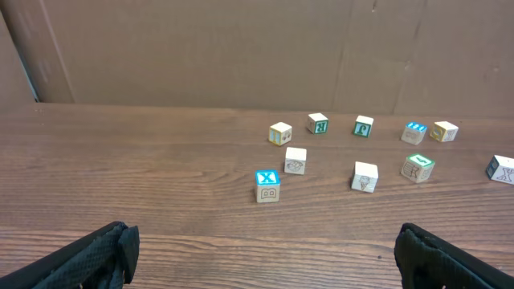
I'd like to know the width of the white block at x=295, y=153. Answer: About 3.1 cm
